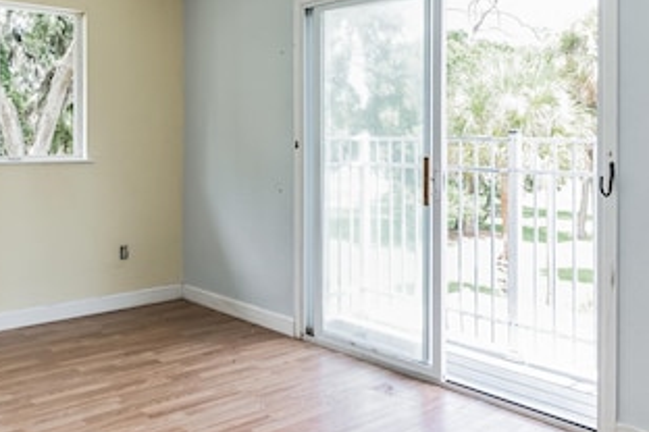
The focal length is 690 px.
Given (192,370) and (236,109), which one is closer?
(192,370)

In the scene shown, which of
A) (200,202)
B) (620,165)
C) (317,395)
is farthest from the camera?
(200,202)

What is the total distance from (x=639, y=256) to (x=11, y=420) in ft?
8.71

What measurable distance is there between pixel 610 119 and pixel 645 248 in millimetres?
506

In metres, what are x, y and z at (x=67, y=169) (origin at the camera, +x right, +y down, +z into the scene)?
(-1.73, -0.32, 4.50)

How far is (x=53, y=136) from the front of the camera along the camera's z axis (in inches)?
175

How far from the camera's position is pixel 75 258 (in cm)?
459

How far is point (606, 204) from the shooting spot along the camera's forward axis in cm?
277

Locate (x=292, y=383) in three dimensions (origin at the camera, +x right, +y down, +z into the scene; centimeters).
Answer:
(-17, 82, 351)

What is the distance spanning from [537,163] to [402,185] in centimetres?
93

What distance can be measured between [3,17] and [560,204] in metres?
3.58

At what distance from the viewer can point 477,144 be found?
14.1 ft

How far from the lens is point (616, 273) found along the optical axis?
9.10 ft

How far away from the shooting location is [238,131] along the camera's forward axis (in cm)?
461

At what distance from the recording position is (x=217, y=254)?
4870 millimetres

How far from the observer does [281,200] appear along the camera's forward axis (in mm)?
4340

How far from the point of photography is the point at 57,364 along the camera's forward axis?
3690 millimetres

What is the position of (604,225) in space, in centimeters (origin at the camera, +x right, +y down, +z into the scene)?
(110, 3, 279)

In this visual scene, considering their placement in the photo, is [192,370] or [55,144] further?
[55,144]

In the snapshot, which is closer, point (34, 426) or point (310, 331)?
point (34, 426)

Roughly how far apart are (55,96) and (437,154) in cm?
262

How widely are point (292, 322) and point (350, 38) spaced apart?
1.76 meters

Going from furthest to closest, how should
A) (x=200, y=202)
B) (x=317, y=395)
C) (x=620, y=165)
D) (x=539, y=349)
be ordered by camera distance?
(x=200, y=202) → (x=539, y=349) → (x=317, y=395) → (x=620, y=165)
